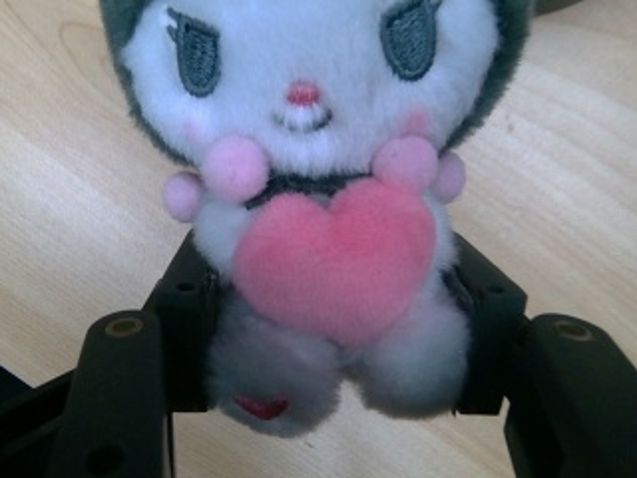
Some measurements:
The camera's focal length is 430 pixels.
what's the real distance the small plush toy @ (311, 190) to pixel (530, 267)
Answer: Best guess: 14.9cm.
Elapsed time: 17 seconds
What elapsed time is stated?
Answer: 17 seconds
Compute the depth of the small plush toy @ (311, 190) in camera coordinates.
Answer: Looks like 7.3cm.
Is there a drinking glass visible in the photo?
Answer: No, none is visible.
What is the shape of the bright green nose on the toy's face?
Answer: The nose is pinkish-red, not green, and roughly oval.
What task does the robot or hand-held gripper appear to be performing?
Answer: The gripper appears to be grasping a soft toy above a wooden surface.
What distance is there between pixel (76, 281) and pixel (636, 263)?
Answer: It comes to 23.8cm.
